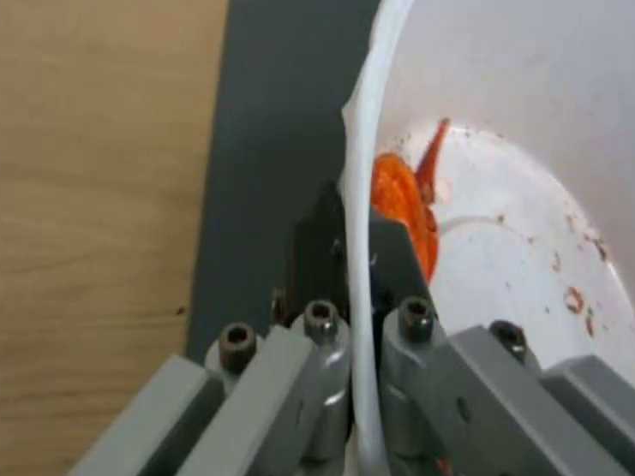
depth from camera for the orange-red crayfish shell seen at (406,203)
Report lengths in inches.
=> 8.0 in.
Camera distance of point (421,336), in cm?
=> Estimated at 10.3 cm.
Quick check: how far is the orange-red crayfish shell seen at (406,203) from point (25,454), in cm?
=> Best guess: 20.8 cm.
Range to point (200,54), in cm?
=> Maybe 29.5 cm.
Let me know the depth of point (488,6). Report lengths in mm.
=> Around 206 mm.
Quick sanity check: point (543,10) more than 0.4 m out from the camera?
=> no
